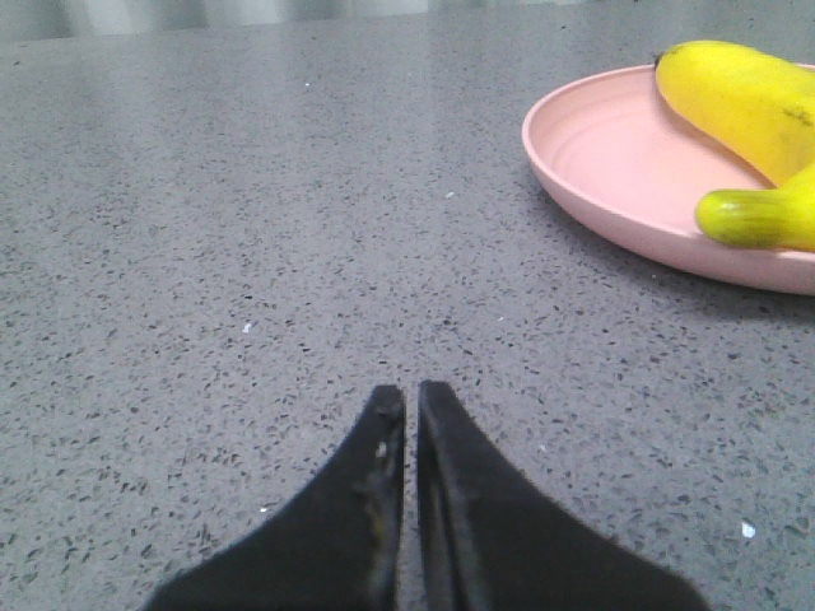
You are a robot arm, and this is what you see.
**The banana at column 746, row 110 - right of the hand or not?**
yes

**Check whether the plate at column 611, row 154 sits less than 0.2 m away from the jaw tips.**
no

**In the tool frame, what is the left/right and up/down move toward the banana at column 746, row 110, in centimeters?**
right: 14.5, then up: 4.5

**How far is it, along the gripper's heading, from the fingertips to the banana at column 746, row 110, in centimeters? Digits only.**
17.6

